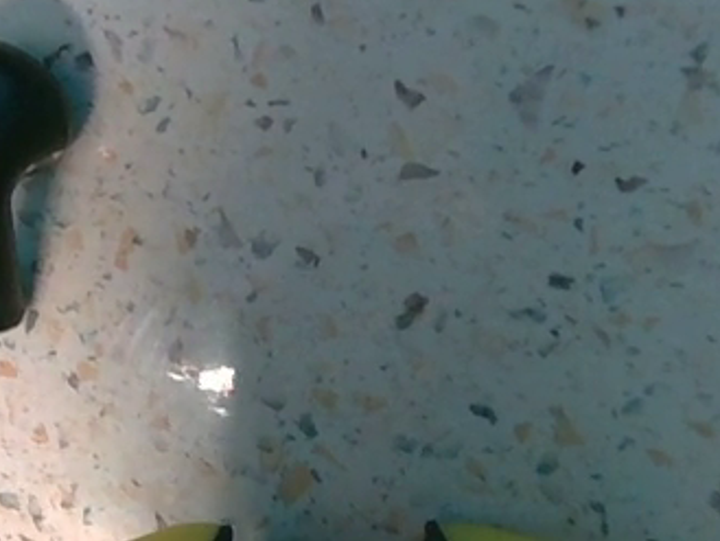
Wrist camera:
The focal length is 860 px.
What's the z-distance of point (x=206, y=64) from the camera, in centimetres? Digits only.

8.8

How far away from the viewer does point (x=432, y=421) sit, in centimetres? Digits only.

9.1

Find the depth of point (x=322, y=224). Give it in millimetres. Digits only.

89

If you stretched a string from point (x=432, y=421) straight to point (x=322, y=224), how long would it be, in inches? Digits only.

0.9

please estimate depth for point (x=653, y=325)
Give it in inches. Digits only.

3.3

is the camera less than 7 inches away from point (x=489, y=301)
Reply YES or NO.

YES

